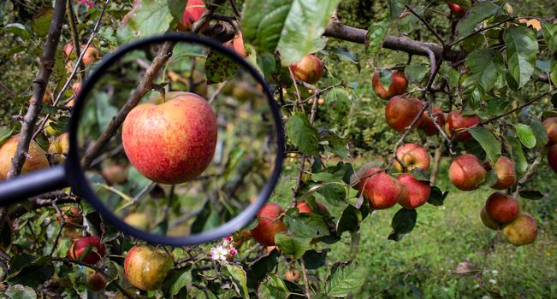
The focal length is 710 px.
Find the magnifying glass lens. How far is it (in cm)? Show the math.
Location: (176, 138)
Edge pixels: (80, 114), (274, 162)
Size in the image = √((274 - 80)² + (162 - 114)²) = 200 px
Actual size ≈ 9.9 cm
Distance = focal length × actual size / size in the image = 710 × 9.9 / 200 = 35.1 cm
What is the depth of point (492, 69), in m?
0.475
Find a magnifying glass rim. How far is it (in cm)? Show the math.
Location: (116, 221)
Edge pixels: (75, 103), (269, 196)
Size in the image = √((269 - 75)² + (196 - 103)²) = 215 px
Actual size ≈ 8.4 cm
Distance = focal length × actual size / size in the image = 710 × 8.4 / 215 = 27.7 cm
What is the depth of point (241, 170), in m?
0.340
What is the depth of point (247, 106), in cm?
34.0
